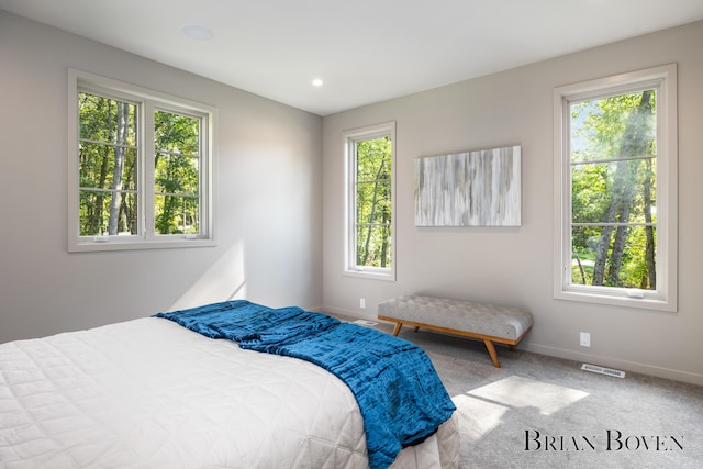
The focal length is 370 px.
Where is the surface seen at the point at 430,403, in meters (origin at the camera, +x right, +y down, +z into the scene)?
(0.33, 0.71, 1.56)

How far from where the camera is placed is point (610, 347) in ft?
10.0

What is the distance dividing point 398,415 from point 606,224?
9.04ft

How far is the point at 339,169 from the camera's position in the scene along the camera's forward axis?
488 centimetres

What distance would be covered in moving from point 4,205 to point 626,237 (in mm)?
4703

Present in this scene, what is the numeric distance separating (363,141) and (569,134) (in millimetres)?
2353

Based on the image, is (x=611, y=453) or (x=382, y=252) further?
(x=382, y=252)

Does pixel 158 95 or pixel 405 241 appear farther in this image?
pixel 405 241

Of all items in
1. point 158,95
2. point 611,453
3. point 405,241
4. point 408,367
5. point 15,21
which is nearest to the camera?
point 408,367

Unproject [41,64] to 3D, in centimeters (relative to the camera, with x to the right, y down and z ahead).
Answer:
(-226, -124, 271)

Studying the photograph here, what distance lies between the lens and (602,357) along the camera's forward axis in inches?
122

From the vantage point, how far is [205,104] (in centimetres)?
373

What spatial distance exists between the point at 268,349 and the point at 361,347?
41cm

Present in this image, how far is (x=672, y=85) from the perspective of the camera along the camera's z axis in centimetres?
280

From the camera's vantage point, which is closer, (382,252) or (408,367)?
(408,367)

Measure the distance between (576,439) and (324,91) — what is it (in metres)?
3.73

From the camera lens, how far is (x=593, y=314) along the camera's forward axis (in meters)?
3.14

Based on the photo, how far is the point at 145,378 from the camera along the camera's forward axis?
136 centimetres

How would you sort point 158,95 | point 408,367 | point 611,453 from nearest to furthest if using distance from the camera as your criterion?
point 408,367
point 611,453
point 158,95

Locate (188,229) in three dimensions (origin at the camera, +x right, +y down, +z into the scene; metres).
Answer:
(-1.63, -0.05, 3.74)

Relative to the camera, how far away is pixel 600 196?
321 centimetres

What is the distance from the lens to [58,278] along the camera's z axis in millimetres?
2801

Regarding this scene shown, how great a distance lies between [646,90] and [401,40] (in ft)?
6.60
